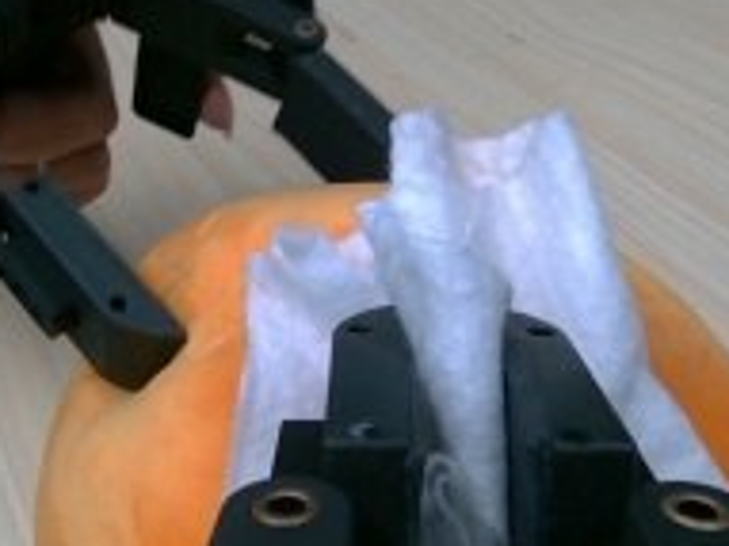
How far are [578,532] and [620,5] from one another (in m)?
0.368

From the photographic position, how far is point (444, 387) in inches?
3.60

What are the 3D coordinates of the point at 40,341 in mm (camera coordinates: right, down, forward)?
(-109, 23, 277)

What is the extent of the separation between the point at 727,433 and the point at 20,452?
199 millimetres

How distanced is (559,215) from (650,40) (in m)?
0.269

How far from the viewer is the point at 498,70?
1.202 ft

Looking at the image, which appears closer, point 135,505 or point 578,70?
point 135,505

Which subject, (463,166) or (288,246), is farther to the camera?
(463,166)

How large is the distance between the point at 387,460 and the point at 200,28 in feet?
0.468

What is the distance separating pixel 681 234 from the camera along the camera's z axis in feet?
0.896

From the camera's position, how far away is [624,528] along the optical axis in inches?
2.68

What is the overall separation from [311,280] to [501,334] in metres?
0.035

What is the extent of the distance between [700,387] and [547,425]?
0.058 metres

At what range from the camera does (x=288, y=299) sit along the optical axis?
0.386 ft

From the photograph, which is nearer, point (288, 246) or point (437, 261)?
point (437, 261)

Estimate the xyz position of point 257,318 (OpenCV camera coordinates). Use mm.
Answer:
(-15, 7, 117)

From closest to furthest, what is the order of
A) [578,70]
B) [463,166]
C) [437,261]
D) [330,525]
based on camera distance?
[330,525], [437,261], [463,166], [578,70]

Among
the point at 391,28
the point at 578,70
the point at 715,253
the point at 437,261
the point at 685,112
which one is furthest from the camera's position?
the point at 391,28

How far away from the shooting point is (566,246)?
0.128 m

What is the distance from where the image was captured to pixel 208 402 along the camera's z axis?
0.113 metres

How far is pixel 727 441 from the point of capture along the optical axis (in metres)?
0.118

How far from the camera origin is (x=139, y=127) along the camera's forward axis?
37.2 cm

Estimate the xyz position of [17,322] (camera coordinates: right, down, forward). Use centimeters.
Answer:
(-12.0, 1.7, 28.5)
